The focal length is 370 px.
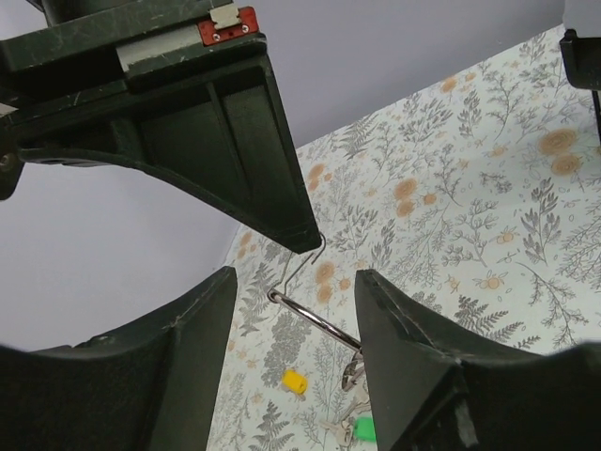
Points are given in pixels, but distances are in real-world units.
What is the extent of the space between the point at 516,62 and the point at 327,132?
0.451m

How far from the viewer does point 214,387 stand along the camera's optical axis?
0.370 ft

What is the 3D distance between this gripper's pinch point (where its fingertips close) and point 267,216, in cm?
2.8

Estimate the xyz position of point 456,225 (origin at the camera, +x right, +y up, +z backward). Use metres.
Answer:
(0.197, 0.007, -0.466)

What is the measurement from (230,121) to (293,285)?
19.69 inches

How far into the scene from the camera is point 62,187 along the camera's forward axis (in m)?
0.667

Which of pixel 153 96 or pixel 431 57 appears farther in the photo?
pixel 431 57

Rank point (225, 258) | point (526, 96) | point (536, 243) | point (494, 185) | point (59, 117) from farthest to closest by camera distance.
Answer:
point (225, 258) > point (526, 96) > point (494, 185) > point (536, 243) > point (59, 117)

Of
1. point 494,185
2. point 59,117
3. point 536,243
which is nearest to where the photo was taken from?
point 59,117

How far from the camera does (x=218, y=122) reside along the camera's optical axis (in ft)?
0.479

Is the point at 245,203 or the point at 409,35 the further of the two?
the point at 409,35

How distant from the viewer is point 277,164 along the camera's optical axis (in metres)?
0.150

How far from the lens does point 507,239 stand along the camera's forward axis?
0.408 meters

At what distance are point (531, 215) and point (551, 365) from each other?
430mm

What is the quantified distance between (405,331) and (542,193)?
41.4 cm

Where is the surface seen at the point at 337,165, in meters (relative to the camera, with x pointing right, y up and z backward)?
(0.070, 0.132, -0.744)

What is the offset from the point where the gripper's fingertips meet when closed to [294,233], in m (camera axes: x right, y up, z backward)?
(0.000, 0.017, -0.008)

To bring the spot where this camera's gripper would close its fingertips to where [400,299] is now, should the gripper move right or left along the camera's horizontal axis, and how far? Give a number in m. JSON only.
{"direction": "right", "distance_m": 0.032}

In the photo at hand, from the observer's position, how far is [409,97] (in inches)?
27.72

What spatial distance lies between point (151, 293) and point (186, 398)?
0.732 m

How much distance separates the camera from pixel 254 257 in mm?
770

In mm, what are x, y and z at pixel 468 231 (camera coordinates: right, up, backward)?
(204, -1, -449)

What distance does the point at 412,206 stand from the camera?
538 millimetres

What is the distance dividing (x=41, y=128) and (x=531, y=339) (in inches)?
15.58

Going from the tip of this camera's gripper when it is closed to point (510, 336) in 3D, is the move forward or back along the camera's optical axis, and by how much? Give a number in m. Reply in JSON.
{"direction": "forward", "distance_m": 0.201}

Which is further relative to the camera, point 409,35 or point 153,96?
point 409,35

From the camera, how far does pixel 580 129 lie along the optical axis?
42.0 centimetres
